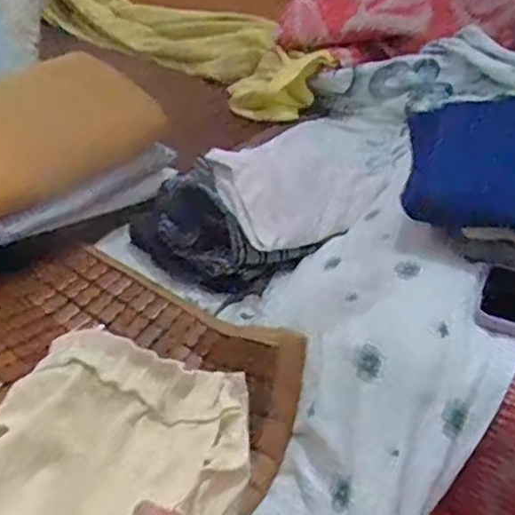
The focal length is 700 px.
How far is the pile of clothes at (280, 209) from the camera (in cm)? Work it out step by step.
Opposite edges: (167, 272), (373, 126)
True size ≈ 26.3 cm
Size in the image = √((373 − 167)² + (272 − 126)²) = 252 px
Distance = focal length × true size / size in the image = 700 × 26.3 / 252 = 73.1 cm
